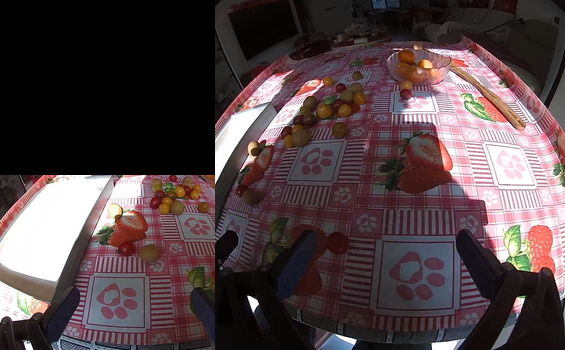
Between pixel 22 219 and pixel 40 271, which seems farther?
pixel 22 219

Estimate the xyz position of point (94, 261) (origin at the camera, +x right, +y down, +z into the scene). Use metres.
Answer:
(-0.018, -0.001, 0.185)

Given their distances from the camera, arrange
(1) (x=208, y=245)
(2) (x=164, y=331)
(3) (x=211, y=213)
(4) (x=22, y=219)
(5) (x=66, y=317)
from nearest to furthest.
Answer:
1. (5) (x=66, y=317)
2. (2) (x=164, y=331)
3. (1) (x=208, y=245)
4. (3) (x=211, y=213)
5. (4) (x=22, y=219)

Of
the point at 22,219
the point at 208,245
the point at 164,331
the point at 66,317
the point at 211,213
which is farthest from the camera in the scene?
the point at 22,219

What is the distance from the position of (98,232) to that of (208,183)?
0.339 meters

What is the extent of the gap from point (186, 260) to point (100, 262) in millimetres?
116

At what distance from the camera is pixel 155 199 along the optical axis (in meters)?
0.206

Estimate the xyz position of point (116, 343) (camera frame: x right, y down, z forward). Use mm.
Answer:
(5, 83, 119)

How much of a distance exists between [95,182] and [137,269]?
24.6cm

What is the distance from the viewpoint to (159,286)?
146 mm

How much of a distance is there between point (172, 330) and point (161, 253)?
0.101m

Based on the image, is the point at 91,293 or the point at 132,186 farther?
the point at 132,186

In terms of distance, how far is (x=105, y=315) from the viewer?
143 millimetres

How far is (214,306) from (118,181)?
1.134ft

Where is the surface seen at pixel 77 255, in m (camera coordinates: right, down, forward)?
(-0.040, -0.009, 0.172)

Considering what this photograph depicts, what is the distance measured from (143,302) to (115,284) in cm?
4.0

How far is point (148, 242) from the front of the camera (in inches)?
7.18

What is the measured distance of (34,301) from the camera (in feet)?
0.561

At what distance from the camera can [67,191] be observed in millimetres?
317

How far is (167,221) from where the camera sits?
0.197m

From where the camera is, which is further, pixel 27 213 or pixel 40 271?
pixel 27 213

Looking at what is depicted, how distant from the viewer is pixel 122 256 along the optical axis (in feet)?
0.590

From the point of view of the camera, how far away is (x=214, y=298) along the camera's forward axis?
117mm
